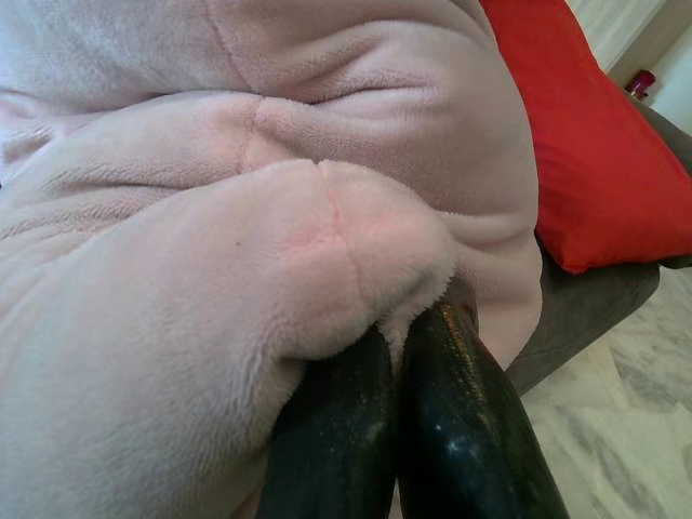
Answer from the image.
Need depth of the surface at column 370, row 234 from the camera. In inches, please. Somewhere near 2.6 in.
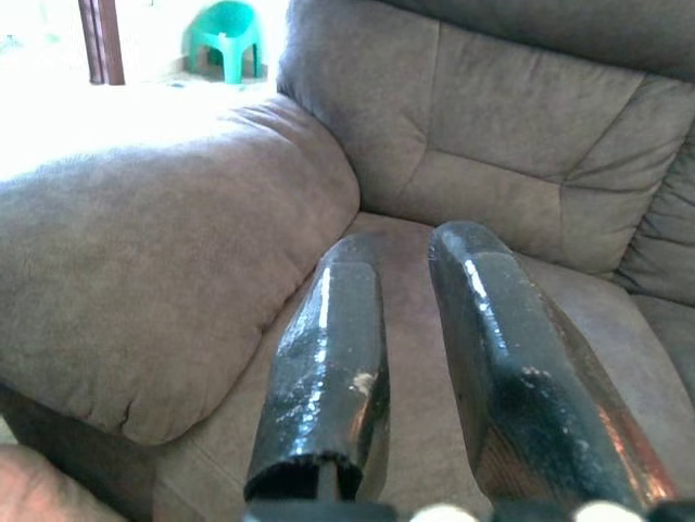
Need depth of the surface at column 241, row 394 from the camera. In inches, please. Somewhere near 15.8 in.
